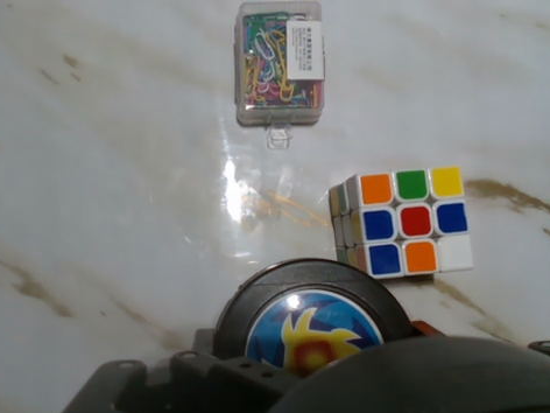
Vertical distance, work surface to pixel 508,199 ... 0.0 centimeters.
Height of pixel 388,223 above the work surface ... 5.6 centimeters.
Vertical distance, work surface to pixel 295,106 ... 2.0 centimeters.
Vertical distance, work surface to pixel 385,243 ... 5.6 centimeters.
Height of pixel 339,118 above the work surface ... 0.0 centimeters.
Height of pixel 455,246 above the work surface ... 5.5 centimeters.
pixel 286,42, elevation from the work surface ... 2.5 centimeters.
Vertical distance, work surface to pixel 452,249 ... 5.5 centimeters.
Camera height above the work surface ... 32.4 centimeters.
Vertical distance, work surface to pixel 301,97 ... 2.0 centimeters.
